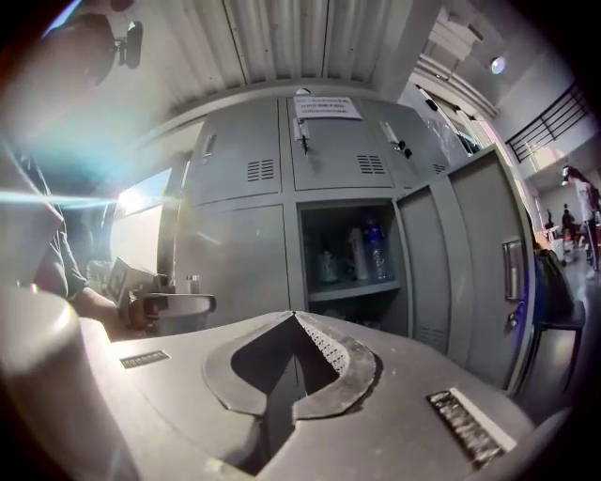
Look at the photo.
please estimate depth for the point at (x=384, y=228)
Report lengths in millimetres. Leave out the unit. 375
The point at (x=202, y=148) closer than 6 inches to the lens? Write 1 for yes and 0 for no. 0
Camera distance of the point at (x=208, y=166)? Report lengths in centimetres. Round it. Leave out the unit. 35
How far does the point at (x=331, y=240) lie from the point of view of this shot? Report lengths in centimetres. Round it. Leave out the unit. 52
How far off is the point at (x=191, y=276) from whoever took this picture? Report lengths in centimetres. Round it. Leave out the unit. 29
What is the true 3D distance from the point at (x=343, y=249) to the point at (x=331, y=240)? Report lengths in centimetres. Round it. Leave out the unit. 6
